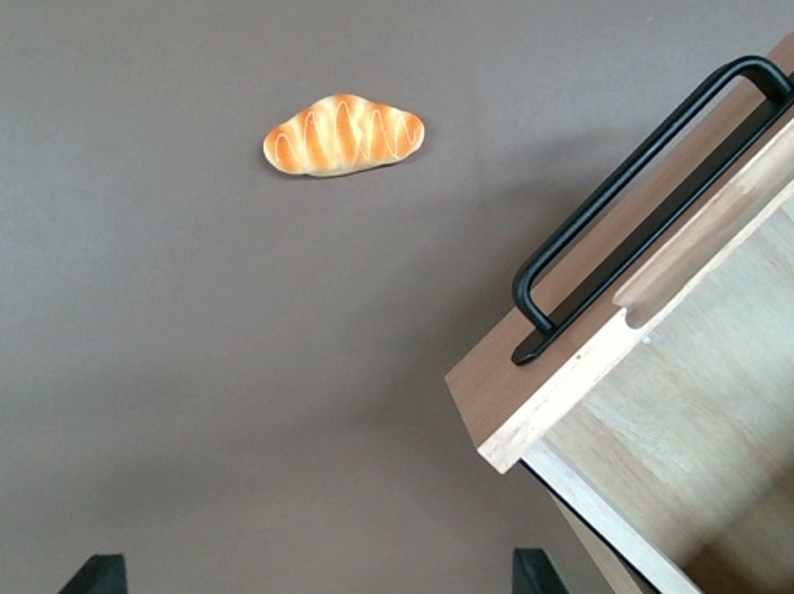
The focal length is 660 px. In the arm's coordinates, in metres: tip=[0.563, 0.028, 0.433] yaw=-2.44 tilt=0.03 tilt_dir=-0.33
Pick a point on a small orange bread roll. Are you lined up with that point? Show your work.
Small orange bread roll: at (347, 134)
Going straight down, the gripper lands at: (355, 310)
Error right in the picture ≈ -0.004 m
Error up in the picture ≈ 0.152 m
Picture right, in the arm's axes = (cos(yaw), sin(yaw)) = (cos(-2.44), sin(-2.44)) = (-0.764, -0.645)
Picture up, in the arm's axes = (-sin(yaw), cos(yaw)) = (0.645, -0.764)
Move = error right × picture right + error up × picture up = -0.004 × (-0.764, -0.645) + 0.152 × (0.645, -0.764) = (0.101, -0.114) m
Goal = tip + move = (0.563, 0.028) + (0.101, -0.114) = (0.664, -0.086) m
Distance to move = √(0.101² + (-0.114)²) = 0.152 m
Lined up (within 0.02 m)? 0.152 ≥ 0.02, so no
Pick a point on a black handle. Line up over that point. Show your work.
Black handle: at (783, 91)
Going straight down, the gripper lands at: (355, 310)
Error right in the picture ≈ 0.211 m
Error up in the picture ≈ 0.137 m
Picture right, in the arm's axes = (cos(yaw), sin(yaw)) = (cos(-2.44), sin(-2.44)) = (-0.764, -0.645)
Picture up, in the arm's axes = (-sin(yaw), cos(yaw)) = (0.645, -0.764)
Move = error right × picture right + error up × picture up = 0.211 × (-0.764, -0.645) + 0.137 × (0.645, -0.764) = (-0.073, -0.241) m
Goal = tip + move = (0.563, 0.028) + (-0.073, -0.241) = (0.490, -0.213) m
Distance to move = √((-0.073)² + (-0.241)²) = 0.252 m
Lined up before the move (within 0.02 m)? 0.252 ≥ 0.02, so no
